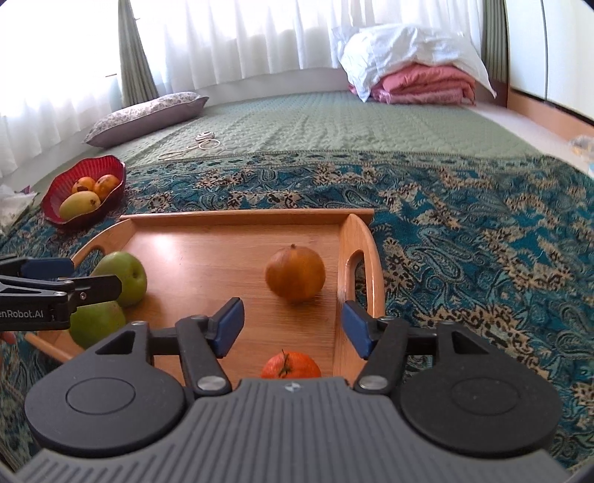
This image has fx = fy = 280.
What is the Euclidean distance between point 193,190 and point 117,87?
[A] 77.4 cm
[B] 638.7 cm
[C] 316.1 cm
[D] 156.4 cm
D
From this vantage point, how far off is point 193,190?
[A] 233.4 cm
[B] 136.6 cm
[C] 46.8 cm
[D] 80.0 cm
C
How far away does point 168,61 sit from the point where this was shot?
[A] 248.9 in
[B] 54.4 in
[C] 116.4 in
B
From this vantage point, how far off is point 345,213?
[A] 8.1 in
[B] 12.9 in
B
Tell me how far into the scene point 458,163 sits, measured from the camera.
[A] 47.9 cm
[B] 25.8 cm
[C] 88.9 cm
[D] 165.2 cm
A
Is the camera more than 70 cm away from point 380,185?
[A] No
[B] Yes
A
